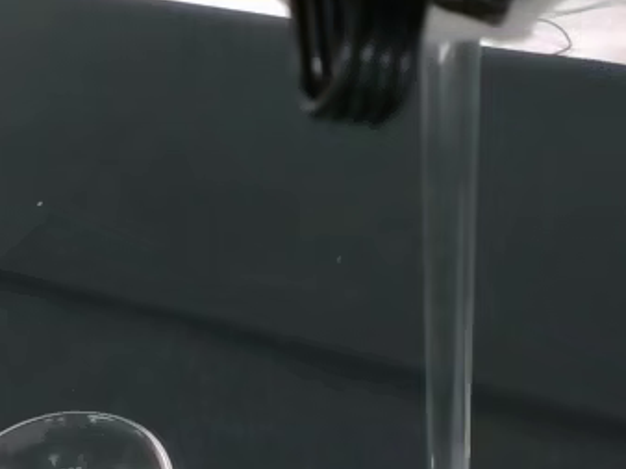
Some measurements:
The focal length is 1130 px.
[request] Find the real distance, not the image one, between the surface at 389,323 and the surface at 197,75.
[reply] 28.5 cm
[request] How far away does the surface at 612,47 sit from the point where this was shot?
[reply] 246.4 cm
[request] Distance from the surface at 267,225 to the surface at 352,342?
[reply] 10.7 cm
